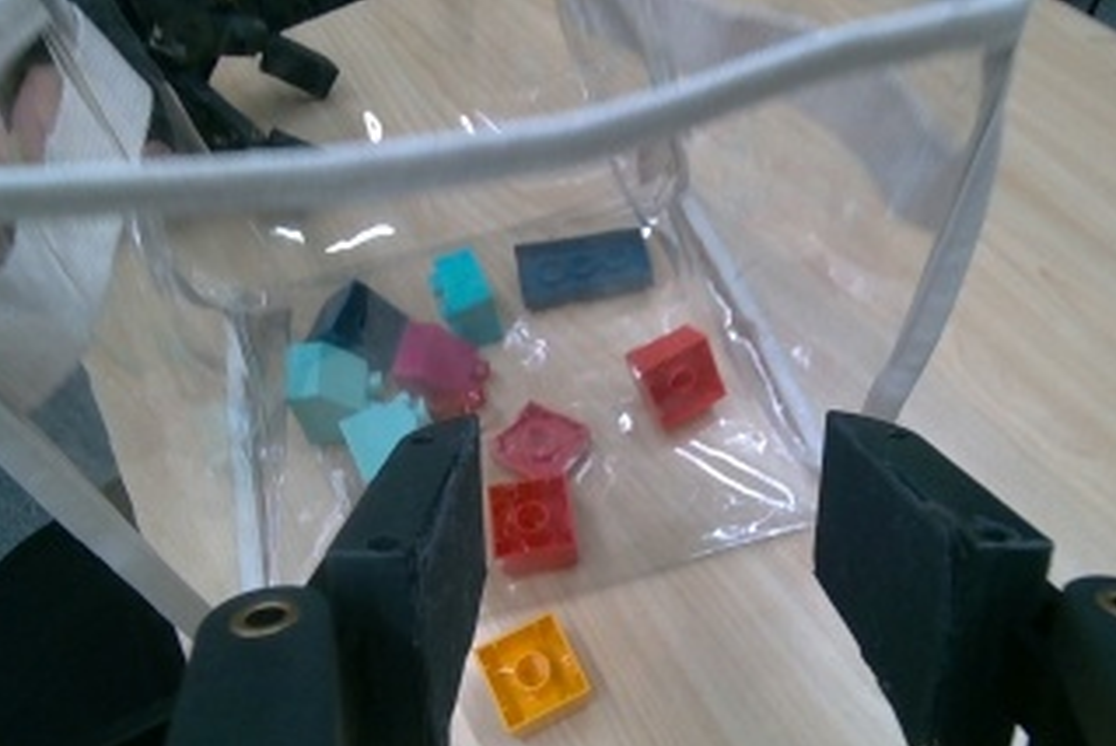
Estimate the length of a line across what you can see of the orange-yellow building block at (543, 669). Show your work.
Actual size ≈ 3.0 cm
Opposite edges: (493, 695), (571, 655)
Apparent size = √((571 - 493)² + (695 - 655)²) = 88 px
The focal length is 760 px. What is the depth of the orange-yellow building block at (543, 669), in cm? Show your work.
Depth = focal length · actual size / apparent size = 760 · 3.0 / 88 = 25.9 cm
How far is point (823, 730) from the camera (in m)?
0.269
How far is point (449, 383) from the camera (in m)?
0.325
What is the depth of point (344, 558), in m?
0.071
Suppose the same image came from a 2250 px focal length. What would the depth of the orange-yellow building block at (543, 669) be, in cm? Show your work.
Depth = focal length · actual size / apparent size = 2250 · 3.0 / 88 = 76.7 cm
